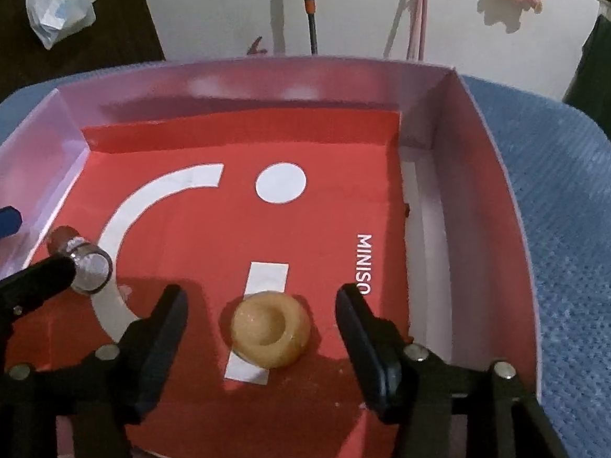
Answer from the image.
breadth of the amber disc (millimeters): 36
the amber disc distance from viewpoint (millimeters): 131
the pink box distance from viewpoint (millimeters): 116
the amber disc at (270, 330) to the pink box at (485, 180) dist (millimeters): 116
